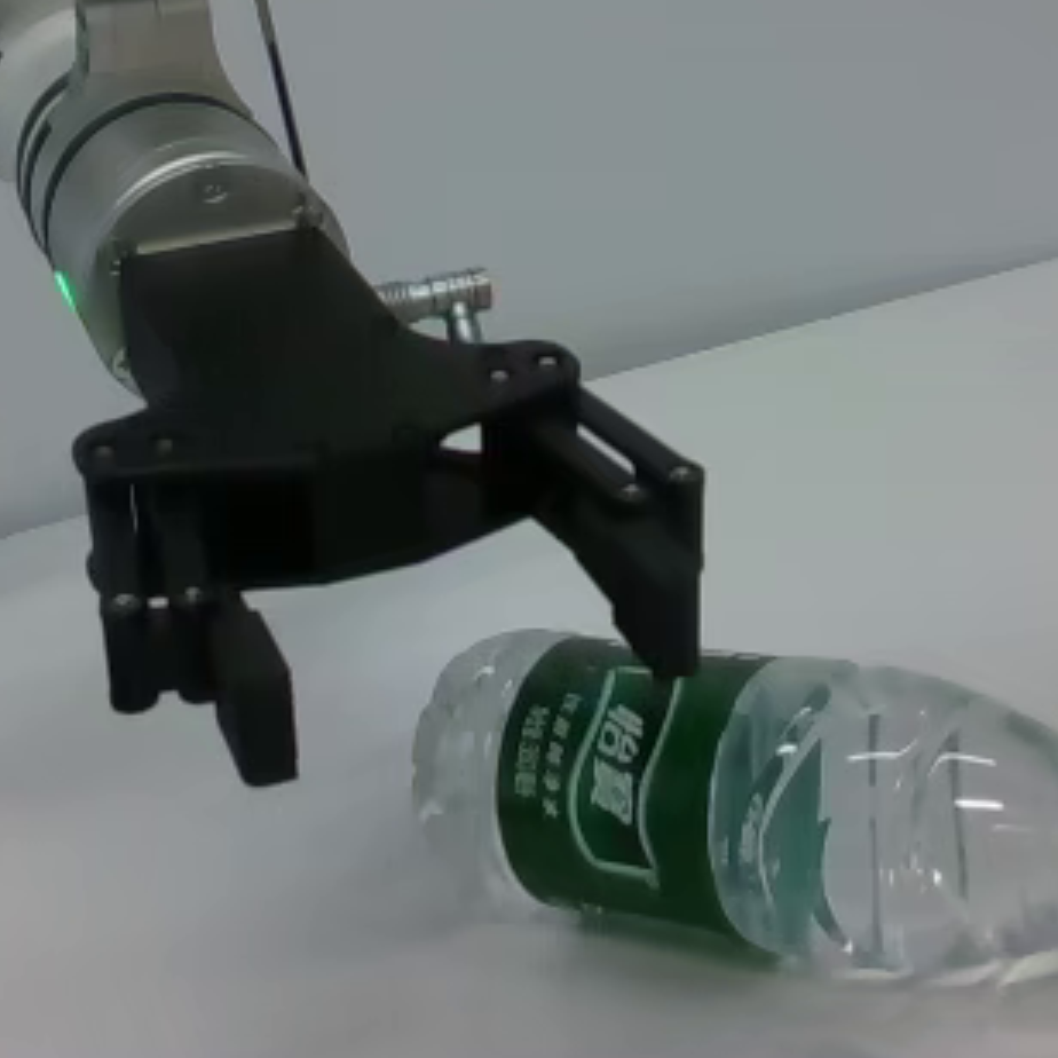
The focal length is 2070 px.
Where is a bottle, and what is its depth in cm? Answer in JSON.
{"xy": [839, 815], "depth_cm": 40.5}
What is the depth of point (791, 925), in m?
0.410
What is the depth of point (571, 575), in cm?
66.6
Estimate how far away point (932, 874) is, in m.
0.398
